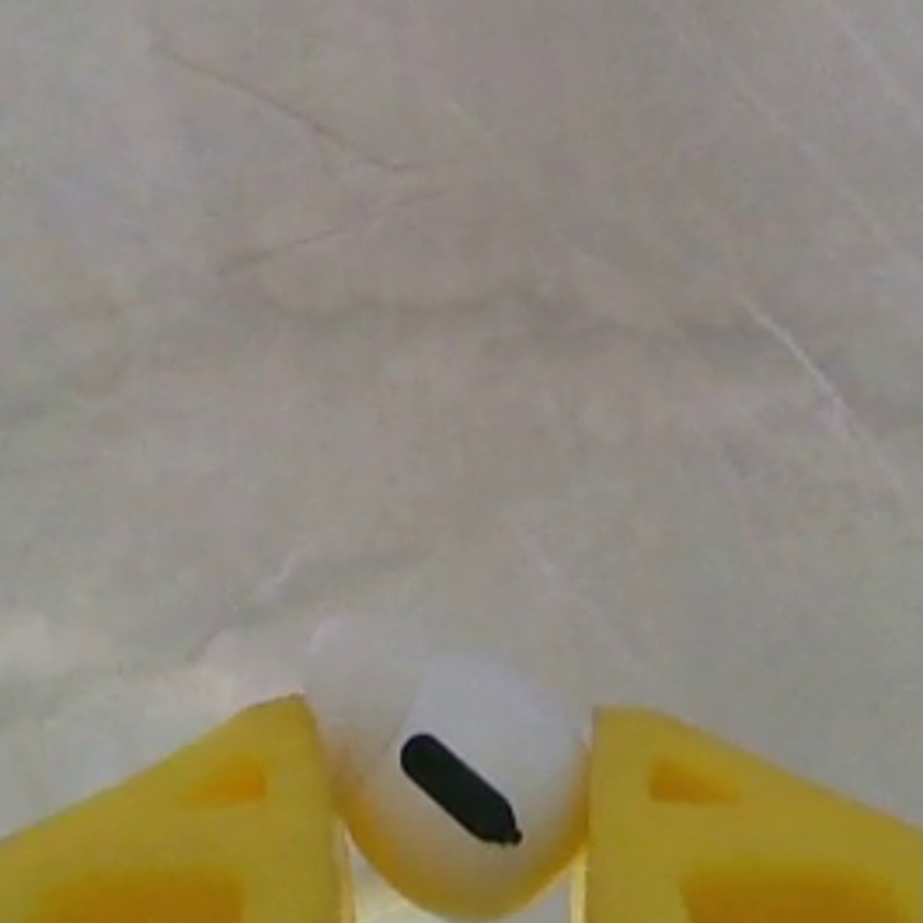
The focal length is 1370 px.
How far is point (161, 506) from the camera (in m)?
0.148
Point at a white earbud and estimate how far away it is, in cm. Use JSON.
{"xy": [444, 781], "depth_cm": 8.3}
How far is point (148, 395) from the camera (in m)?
0.145
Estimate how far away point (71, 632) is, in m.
0.152
